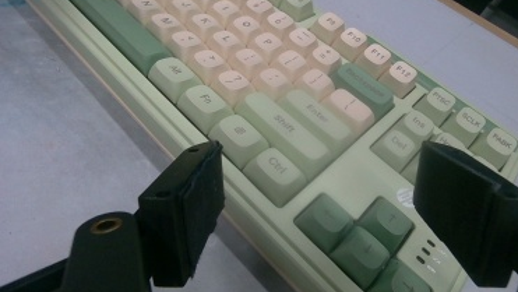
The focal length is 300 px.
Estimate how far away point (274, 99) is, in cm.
15.4
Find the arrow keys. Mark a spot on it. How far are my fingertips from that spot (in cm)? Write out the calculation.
Where the fingertips would meet: at (319, 170), depth ≈ 11.2 cm
Arrow keys: at (366, 245), depth ≈ 11.5 cm
Ahead = object depth − fingertip depth = 11.5 − 11.2 = 0.3 cm
Right of the fingertips ≈ 1.8 cm
Down from the fingertips ≈ 2.9 cm
Total distance = √(ahead² + right² + down²) = √(0.3² + 1.8² + 2.9²) = 3.4 cm
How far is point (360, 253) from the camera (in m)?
0.11
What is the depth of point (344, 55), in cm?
18.8
